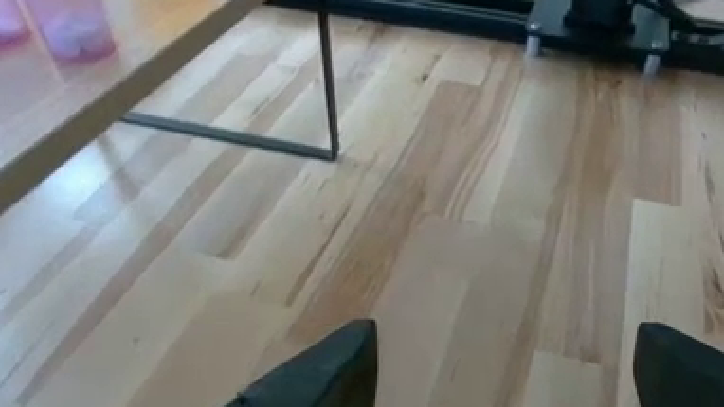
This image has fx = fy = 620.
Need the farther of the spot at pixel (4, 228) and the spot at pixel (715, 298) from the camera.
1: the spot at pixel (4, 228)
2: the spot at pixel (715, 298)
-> 1
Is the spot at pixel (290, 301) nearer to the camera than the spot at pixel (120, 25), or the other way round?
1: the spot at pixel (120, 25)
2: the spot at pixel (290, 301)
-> 1
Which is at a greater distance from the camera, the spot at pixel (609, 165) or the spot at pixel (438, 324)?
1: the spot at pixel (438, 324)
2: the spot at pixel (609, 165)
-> 2
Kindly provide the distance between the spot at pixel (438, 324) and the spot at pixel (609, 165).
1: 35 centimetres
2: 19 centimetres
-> 2
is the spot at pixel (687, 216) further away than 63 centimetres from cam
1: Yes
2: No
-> 2
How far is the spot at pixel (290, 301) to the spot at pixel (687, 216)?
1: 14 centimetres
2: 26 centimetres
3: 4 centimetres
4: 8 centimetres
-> 2
